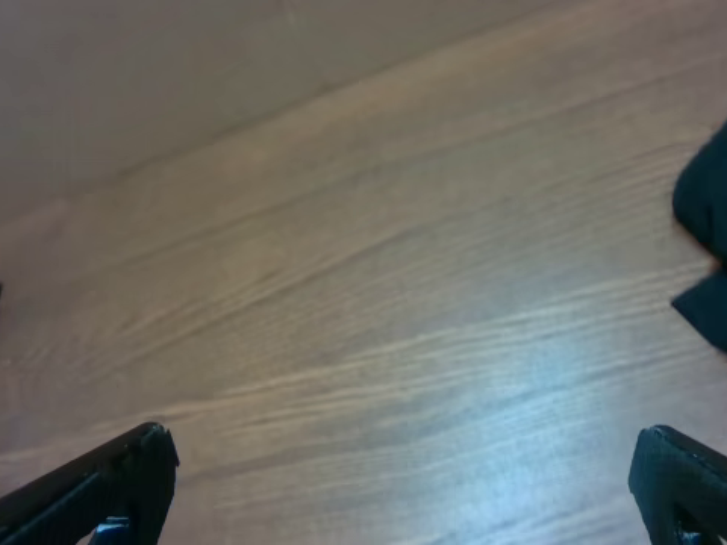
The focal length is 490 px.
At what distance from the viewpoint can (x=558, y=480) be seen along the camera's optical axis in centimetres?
36.0

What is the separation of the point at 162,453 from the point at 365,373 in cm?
37.1

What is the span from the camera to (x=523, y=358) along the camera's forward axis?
410 millimetres

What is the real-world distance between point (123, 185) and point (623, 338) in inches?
26.81

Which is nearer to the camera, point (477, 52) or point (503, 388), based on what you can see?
point (503, 388)

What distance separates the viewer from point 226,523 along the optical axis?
0.446 meters

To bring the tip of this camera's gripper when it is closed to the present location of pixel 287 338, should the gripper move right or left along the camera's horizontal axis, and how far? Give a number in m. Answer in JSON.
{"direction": "left", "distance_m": 0.084}

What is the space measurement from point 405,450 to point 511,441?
0.089 m

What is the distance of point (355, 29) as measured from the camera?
58.9 centimetres

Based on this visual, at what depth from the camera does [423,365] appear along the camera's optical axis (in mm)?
441

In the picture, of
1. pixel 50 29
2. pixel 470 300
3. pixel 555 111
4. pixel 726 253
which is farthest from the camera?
pixel 50 29

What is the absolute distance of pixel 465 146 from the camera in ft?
1.756

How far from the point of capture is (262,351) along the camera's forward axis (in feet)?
1.682

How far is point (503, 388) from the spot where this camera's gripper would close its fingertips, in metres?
0.336

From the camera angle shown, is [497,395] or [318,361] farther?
[318,361]

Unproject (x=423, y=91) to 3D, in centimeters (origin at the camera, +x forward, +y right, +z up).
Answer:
(59.7, 7.4, 22.2)

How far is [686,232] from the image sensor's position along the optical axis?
0.403 meters

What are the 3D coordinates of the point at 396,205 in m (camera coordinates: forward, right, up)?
(0.535, 0.037, 0.073)

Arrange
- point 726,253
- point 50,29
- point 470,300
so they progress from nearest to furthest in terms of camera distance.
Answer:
1. point 726,253
2. point 470,300
3. point 50,29

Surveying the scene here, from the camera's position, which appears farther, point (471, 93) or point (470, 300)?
point (471, 93)

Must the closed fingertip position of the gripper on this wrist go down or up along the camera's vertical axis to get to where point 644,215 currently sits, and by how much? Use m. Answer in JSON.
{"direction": "up", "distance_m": 0.086}

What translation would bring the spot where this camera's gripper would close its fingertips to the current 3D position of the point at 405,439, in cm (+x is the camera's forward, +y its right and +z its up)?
(32.3, 2.9, -10.8)

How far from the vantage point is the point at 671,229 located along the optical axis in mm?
409

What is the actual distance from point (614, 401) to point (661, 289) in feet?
0.342

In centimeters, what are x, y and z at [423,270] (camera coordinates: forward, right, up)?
(48.6, 6.0, 0.2)

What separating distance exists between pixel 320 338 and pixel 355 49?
364 millimetres

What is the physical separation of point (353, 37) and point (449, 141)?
7.20 inches
